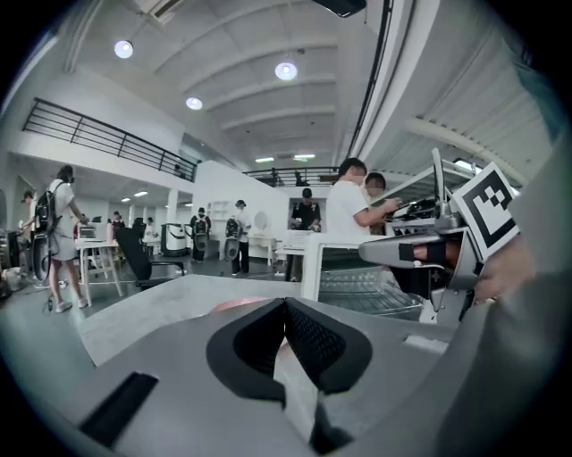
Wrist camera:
- how far away is the white toaster oven @ [333, 263] from the camera in this shot
- Roughly 30.2 centimeters
- how far away is the surface at [230, 288] from the camera in this shot
- Roughly 58.6 centimeters
- how far away is the surface at [284, 208] from the camera in this shot
- Roughly 396.6 centimeters
- how far away is the surface at [313, 314] from the camera in this shot
- Roughly 7.4 centimeters
- how far away is the surface at [393, 259] from the camera in this shot
- Roughly 12.3 centimeters
- how far away is the surface at [405, 225] from the camera in this shot
- Roughly 121.1 centimeters
- Is the surface at [282, 171] at a shallower depth than the surface at [197, 230]?
- Nope
